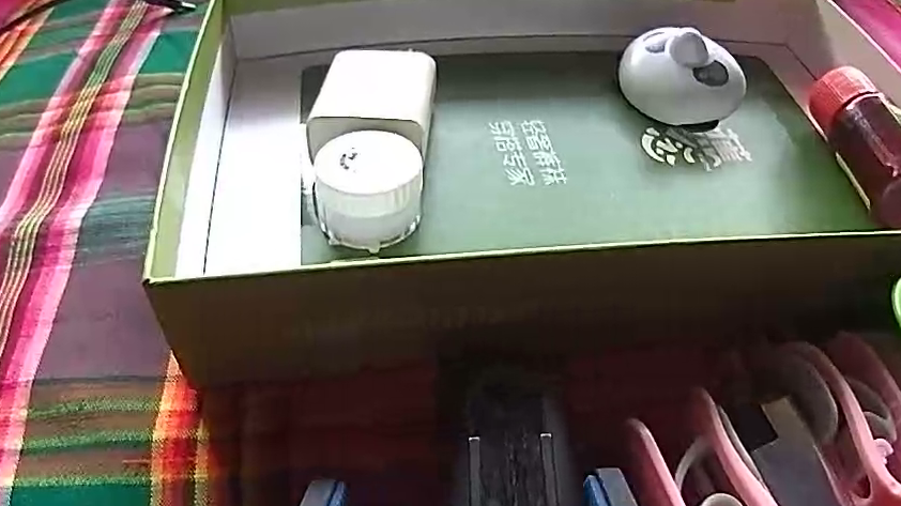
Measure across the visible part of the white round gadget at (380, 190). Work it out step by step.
Physical size ≈ 2.6 cm
Opposite edges: (314, 190), (422, 190)
Apparent size = 422 - 314 = 108 px
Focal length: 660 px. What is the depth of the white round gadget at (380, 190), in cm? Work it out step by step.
Depth = focal length · physical size / apparent size = 660 · 2.6 / 108 = 15.9 cm
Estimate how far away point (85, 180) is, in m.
0.18
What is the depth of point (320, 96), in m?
0.17
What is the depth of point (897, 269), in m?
0.15
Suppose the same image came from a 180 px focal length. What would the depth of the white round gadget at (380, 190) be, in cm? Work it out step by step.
Depth = focal length · physical size / apparent size = 180 · 2.6 / 108 = 4.3 cm
